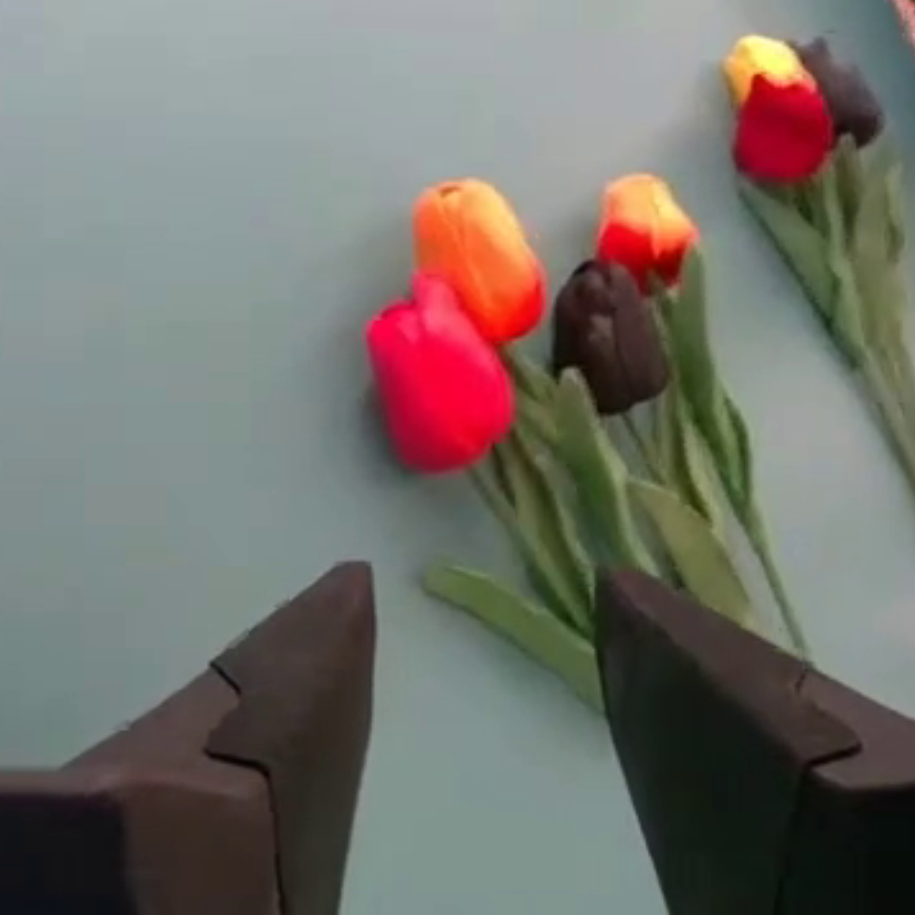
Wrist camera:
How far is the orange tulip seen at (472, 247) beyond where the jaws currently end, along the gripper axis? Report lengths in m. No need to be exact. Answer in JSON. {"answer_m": 0.12}
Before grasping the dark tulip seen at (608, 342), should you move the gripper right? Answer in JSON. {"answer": true}
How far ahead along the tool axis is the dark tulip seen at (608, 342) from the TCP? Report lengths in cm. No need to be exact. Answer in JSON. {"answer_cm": 14}
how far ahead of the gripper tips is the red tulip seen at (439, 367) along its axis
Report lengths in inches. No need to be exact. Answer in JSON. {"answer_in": 4}
